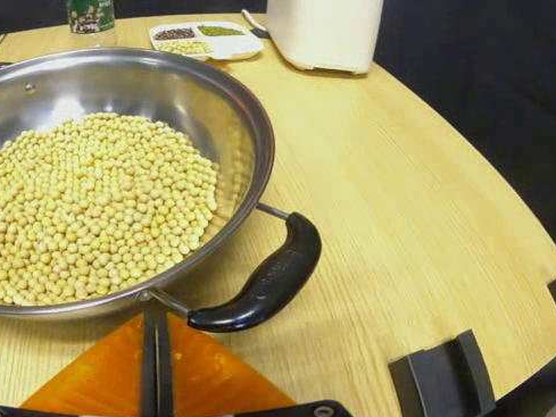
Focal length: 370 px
Question: Which sits further from the lens, the pot at pixel (68,177) or point (154,264)?
Answer: pot at pixel (68,177)

Question: How much distance lies between the pot at pixel (68,177) and point (193,295), point to point? Measure in metres. Number only.
Answer: 0.122

Question: Point (140,265) — depth? Measure in metres. Number only.
Answer: 0.180

Question: I'm trying to figure out if point (143,15) or point (193,295) is closer to the camera. Which?
Answer: point (193,295)

Question: From this vantage point, how far off is point (296,61)? Measure in metres. Number only.
Answer: 0.411

Question: Estimate depth: point (376,48). Measure in metres. Number only.
Answer: 0.779

Question: What is the distance between the camera and point (55,14)? Measure in metres. Number only.
Answer: 0.516

Question: how far point (55,14) from point (154,264)
Measure in metres. Number only.
Answer: 0.676

